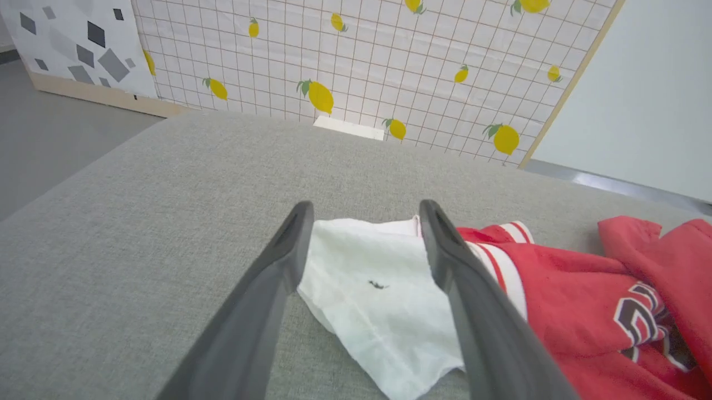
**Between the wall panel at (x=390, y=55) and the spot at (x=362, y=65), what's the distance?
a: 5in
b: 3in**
b

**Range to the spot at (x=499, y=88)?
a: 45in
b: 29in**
b

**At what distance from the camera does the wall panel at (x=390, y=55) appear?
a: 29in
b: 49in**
a

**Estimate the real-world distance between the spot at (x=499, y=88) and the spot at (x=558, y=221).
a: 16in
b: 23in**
b

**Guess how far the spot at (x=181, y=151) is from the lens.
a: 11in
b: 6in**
a

